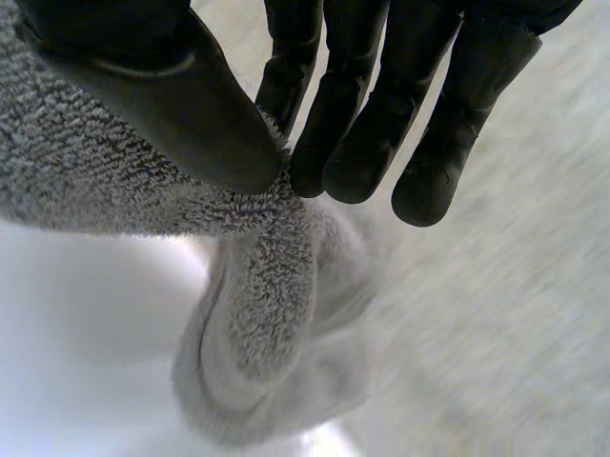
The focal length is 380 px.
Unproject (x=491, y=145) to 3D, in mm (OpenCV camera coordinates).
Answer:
(265, -112, 522)

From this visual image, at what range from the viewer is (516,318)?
1.636ft

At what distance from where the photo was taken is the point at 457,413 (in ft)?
1.714

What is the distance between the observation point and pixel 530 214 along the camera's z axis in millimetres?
498

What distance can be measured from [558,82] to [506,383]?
1.335ft

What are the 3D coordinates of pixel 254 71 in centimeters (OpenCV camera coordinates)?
(-8.9, -28.6, 69.8)

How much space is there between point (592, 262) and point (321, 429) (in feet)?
1.433

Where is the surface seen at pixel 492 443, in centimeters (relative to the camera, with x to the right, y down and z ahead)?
(25.8, 29.5, 50.3)

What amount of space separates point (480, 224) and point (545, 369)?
0.205 metres

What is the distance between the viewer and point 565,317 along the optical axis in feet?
1.561

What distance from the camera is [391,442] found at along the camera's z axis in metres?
0.558

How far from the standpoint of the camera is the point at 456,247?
535 mm

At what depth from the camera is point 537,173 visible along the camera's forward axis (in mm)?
497

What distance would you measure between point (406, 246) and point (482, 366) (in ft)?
0.635

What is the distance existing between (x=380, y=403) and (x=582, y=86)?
0.519 metres

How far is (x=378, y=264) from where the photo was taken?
58.0 centimetres

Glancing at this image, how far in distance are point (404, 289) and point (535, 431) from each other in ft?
0.791

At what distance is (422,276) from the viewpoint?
55.2 centimetres
